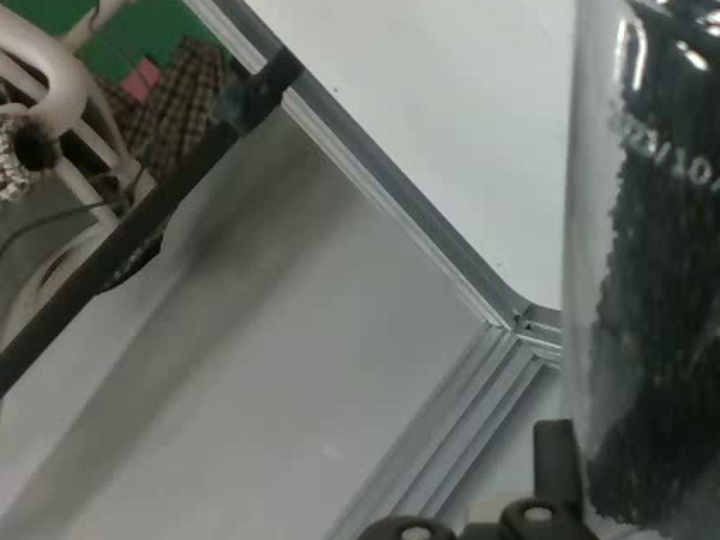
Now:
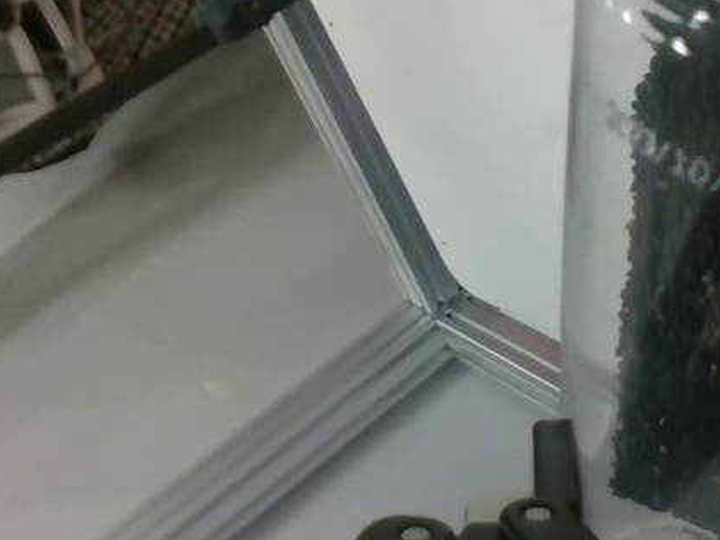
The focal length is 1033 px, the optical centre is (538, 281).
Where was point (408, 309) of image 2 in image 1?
[488, 330]
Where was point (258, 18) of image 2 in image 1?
[268, 100]
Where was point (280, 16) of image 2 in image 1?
[291, 90]
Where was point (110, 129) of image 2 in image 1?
[176, 226]
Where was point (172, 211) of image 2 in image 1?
[250, 291]
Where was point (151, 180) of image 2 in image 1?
[224, 267]
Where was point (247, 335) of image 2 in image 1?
[347, 391]
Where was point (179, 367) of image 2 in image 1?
[292, 438]
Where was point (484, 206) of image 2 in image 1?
[524, 222]
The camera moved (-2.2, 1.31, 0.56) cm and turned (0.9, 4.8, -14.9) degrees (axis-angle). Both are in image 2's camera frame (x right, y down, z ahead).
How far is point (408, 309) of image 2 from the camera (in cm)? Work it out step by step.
In image 1: (488, 330)
Lens distortion: small
Without the rotation = (488, 330) rotated by (-0.9, -4.8, 14.9) degrees = (388, 321)
Parallax in x = 388 − 408 = -20 px
Pixels from centre = 388 − 538 = -150 px
Depth = (focal length × move right − pixels from centre × move ahead) / parallax = (1033 × (-2.2) − (-150) × 0.56) / (-20) = (-2272.6 − (-84)) / (-20) = -2188.6 / (-20) = 109.4 cm
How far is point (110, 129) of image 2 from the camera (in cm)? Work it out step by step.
In image 1: (176, 226)
Lens distortion: small
Without the rotation = (176, 226) rotated by (-0.9, -4.8, 14.9) degrees = (103, 135)
Parallax in x = 103 − 110 = -7 px, too small to triangulate
Estimated depth ≈ 201.3 cm
